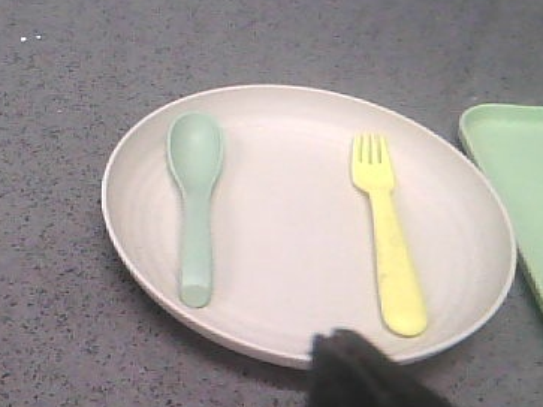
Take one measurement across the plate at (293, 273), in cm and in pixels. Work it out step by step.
Actual size ≈ 21.8 cm
Edges: (106, 226), (510, 226)
Size in the image = 510 - 106 = 404 px
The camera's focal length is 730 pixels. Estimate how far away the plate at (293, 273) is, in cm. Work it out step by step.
Depth = focal length * actual size / size in the image = 730 * 21.8 / 404 = 39.4 cm
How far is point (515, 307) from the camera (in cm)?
39.5
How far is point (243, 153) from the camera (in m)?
0.473
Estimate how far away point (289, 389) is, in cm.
34.6
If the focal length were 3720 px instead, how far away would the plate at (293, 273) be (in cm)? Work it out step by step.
Depth = focal length * actual size / size in the image = 3720 * 21.8 / 404 = 200.7 cm
